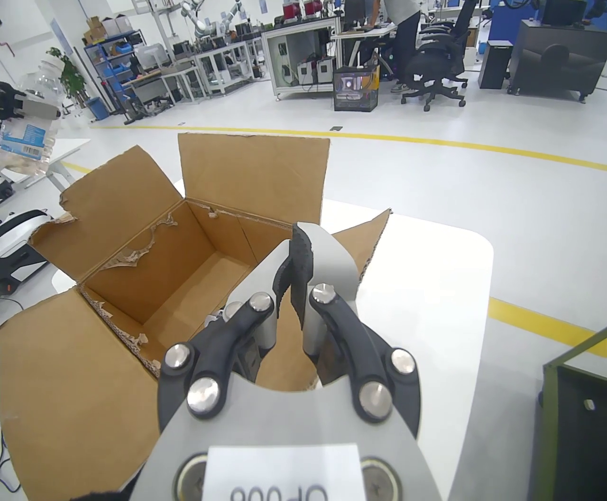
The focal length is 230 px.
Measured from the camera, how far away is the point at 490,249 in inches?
16.27

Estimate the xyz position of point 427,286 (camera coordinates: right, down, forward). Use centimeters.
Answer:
(23.7, 7.6, 39.2)

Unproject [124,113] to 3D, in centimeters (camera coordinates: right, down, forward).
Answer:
(-349.5, -270.5, 452.0)

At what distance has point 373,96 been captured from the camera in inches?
96.70

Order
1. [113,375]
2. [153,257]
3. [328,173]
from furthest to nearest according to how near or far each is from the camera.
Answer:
[328,173]
[153,257]
[113,375]

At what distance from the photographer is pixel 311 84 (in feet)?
9.919

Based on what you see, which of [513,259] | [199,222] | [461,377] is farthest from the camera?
[513,259]

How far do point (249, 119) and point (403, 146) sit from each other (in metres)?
2.120

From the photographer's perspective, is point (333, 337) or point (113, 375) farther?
point (113, 375)

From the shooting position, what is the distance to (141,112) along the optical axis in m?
4.308

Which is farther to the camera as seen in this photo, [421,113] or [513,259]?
[421,113]

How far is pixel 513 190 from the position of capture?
1.308m

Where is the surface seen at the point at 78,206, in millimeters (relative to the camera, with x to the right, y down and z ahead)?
(-321, -56, 329)

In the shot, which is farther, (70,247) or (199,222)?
(199,222)

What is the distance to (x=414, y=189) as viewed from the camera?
1.489 m

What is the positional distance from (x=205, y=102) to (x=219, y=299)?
16.342ft

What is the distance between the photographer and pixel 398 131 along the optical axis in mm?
2063

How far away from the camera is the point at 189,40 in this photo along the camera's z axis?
430.2 centimetres

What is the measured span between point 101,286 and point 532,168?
2275mm

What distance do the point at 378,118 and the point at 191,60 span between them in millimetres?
3968

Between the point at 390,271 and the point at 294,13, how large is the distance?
12.816ft

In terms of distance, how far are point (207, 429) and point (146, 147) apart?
390.0 cm

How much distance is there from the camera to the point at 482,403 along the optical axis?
710 mm
